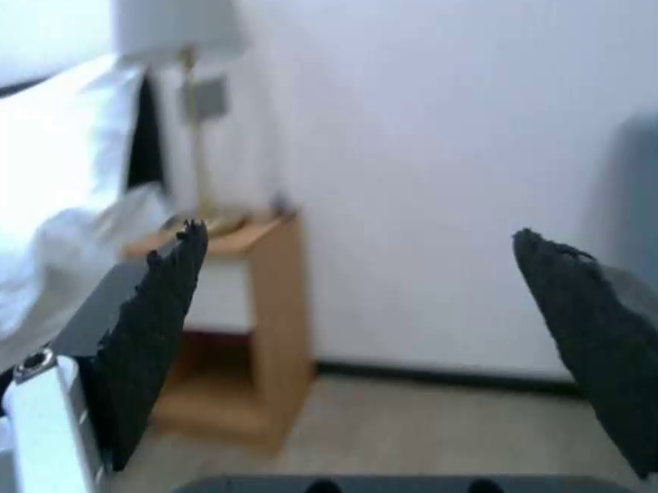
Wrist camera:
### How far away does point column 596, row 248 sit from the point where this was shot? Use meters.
Roughly 0.922 m

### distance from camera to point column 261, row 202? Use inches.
Roughly 47.6 in

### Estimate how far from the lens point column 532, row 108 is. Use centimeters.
Roughly 90.8 cm

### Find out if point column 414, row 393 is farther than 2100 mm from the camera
No

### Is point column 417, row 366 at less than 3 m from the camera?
Yes

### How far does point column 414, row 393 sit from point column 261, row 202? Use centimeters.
Roughly 66.2 cm

